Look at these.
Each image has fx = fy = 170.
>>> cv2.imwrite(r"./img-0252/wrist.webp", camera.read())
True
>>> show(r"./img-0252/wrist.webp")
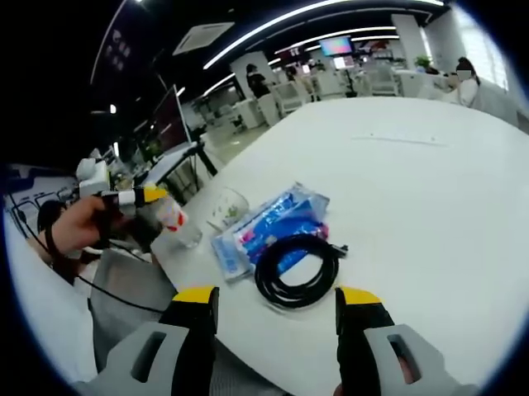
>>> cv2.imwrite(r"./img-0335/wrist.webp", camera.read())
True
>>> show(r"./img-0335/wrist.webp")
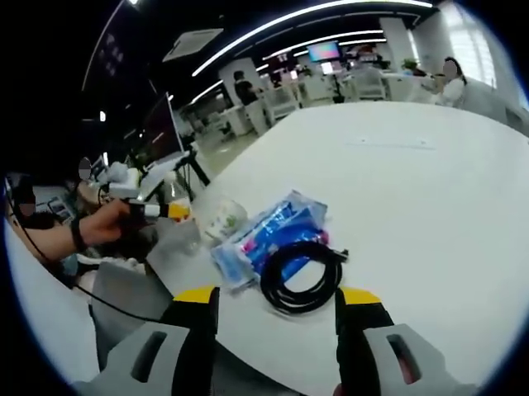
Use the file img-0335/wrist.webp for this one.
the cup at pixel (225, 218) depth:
338 mm
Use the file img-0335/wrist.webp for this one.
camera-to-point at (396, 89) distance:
1813 mm
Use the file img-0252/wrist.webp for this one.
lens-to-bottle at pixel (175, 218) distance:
326 mm
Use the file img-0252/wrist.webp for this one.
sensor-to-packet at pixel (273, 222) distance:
275 mm
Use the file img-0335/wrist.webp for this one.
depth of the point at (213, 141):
4533 mm
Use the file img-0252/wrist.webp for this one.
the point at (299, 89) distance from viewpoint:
2422 mm
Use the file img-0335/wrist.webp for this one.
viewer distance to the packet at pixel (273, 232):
279 mm
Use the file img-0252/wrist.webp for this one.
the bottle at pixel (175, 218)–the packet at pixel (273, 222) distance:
208 mm
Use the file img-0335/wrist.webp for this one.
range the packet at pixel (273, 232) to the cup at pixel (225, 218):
113 mm
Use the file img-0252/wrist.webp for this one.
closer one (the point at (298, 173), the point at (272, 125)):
the point at (298, 173)
